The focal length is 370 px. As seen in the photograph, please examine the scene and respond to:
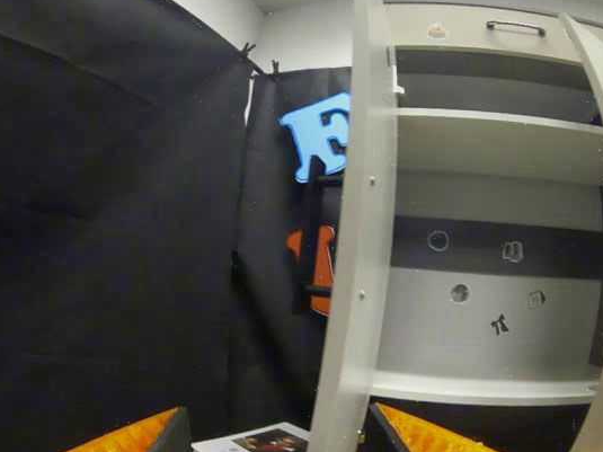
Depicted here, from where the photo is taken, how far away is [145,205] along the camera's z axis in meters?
0.793

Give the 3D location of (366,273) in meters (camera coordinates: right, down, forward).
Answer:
(0.049, 0.040, 0.263)

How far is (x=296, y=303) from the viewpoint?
38.03 inches

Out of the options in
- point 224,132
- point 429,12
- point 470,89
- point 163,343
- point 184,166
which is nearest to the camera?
point 429,12

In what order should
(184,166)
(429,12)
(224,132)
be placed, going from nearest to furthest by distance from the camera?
(429,12), (184,166), (224,132)

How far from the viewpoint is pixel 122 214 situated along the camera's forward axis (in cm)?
73.9

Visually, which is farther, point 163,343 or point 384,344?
point 163,343

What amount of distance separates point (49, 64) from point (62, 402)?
813 mm

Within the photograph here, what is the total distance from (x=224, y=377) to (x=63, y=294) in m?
0.533

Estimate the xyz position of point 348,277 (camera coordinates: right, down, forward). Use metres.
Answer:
(0.030, 0.036, 0.219)

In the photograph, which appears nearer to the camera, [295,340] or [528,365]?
[528,365]

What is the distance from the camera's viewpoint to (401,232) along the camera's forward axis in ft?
2.281

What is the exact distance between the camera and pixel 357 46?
0.264 metres

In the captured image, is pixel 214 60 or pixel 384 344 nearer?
pixel 384 344

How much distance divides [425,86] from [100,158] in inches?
27.44

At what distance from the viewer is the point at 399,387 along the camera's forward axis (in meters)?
0.420

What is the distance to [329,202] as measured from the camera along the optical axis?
997 millimetres

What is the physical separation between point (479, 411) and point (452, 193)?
0.502 meters

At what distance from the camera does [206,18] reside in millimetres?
1527

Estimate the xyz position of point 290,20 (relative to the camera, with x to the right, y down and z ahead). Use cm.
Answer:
(-4.9, -146.4, 192.1)

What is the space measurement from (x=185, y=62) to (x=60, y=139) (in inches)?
18.23

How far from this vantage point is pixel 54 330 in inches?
23.00

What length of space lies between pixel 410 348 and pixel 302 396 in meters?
0.443
